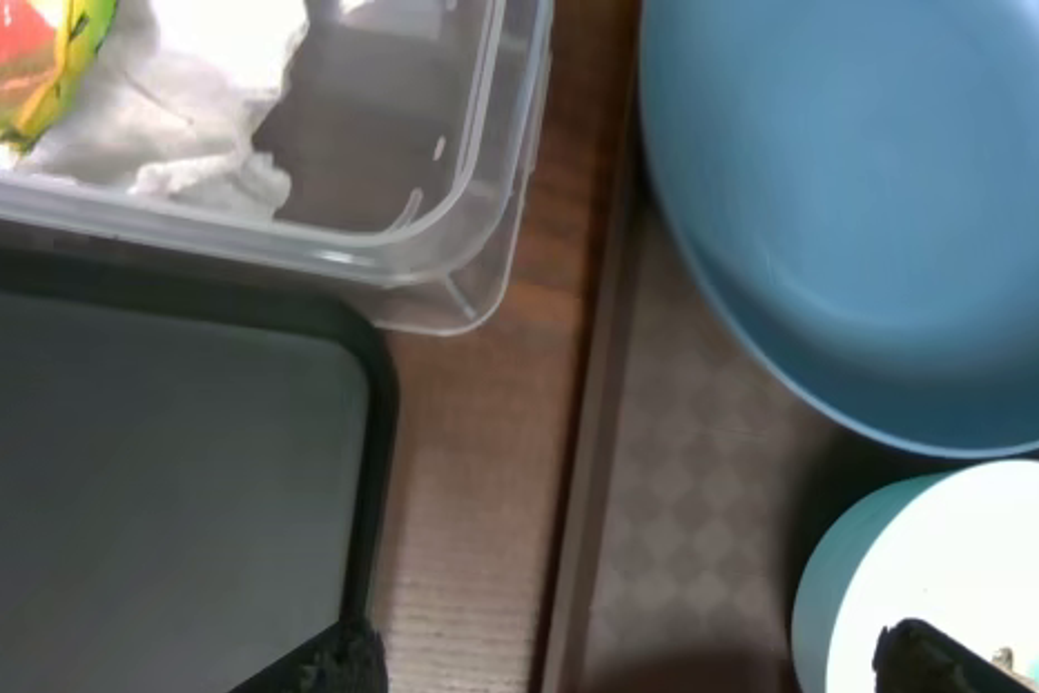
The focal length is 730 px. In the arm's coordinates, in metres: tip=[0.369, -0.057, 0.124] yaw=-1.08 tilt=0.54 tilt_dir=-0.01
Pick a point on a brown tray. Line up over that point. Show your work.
Brown tray: pixel (716, 480)
Going straight down, the gripper lands at: (507, 516)
Error right in the image ≈ 0.068 m
Error up in the image ≈ 0.010 m
Image right, in the arm's axes = (cos(yaw), sin(yaw)) = (cos(-1.08), sin(-1.08)) = (0.471, -0.882)
Image up, in the arm's axes = (-sin(yaw), cos(yaw)) = (0.882, 0.471)
Move = error right · image right + error up · image up = 0.068 · (0.471, -0.882) + 0.010 · (0.882, 0.471) = (0.041, -0.055) m
Target = tip + move = (0.369, -0.057) + (0.041, -0.055) = (0.410, -0.112) m
Length of the move = √(0.041² + (-0.055)²) = 0.069 m
Already lined up (within 0.02 m)? 0.069 ≥ 0.02, so no
